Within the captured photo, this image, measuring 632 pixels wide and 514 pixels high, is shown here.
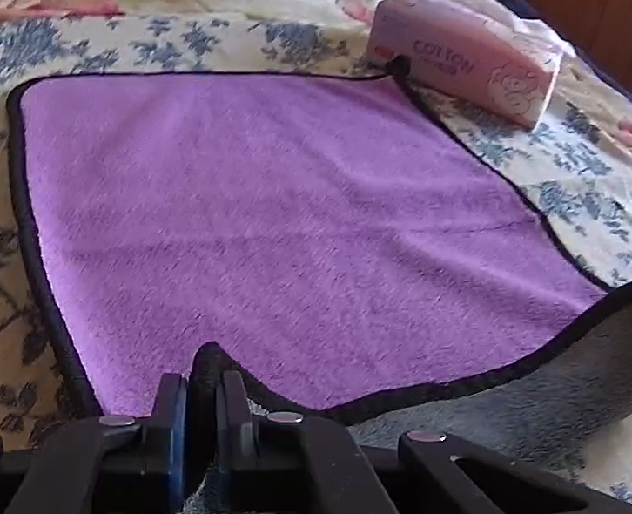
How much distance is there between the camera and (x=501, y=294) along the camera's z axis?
300mm

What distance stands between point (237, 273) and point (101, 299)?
0.196 ft

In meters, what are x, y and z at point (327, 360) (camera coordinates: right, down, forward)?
(0.005, 0.039, 0.246)

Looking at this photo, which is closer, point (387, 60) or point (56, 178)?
point (56, 178)

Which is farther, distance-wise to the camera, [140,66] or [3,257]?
[140,66]

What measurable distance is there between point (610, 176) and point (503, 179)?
144 mm

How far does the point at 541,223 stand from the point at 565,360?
0.141m

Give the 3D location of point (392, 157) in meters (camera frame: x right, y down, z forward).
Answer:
(0.047, -0.060, 0.393)

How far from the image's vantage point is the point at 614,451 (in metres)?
0.240

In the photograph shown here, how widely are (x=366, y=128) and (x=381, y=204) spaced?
0.094m

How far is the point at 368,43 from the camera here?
22.47 inches

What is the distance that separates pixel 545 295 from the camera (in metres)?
0.307

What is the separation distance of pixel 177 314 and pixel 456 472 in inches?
6.96

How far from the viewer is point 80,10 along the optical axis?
1.827 ft

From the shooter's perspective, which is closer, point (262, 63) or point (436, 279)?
point (436, 279)

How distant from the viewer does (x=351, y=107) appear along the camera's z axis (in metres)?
0.439

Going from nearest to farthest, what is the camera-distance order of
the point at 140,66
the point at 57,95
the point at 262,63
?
the point at 57,95
the point at 140,66
the point at 262,63

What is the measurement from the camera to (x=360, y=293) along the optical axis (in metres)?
0.282

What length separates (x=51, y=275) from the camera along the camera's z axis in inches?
9.65

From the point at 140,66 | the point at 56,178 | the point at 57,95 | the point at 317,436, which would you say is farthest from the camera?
the point at 140,66

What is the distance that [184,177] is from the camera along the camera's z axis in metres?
0.324

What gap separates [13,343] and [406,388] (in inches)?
5.62

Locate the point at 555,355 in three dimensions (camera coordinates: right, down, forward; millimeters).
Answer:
(95, 38, 240)
